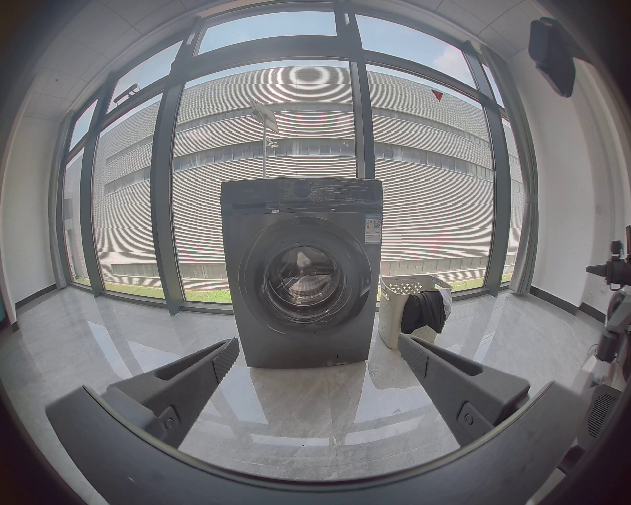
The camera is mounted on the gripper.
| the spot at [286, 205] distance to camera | 56.6 cm |
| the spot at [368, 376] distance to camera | 66.6 cm |
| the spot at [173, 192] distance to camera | 106.6 cm |
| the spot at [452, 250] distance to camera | 122.1 cm |
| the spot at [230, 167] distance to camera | 105.5 cm |
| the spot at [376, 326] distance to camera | 103.2 cm |
